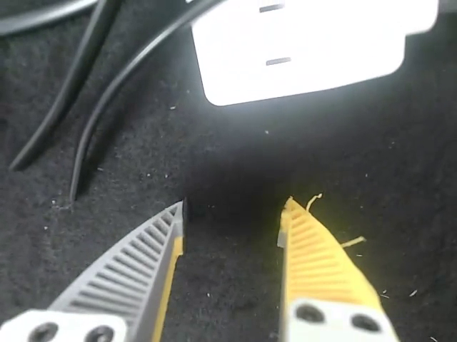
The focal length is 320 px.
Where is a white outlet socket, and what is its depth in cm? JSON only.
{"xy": [307, 46], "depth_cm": 7.8}
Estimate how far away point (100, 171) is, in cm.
11.5
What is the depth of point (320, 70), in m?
0.080
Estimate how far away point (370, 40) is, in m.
0.077
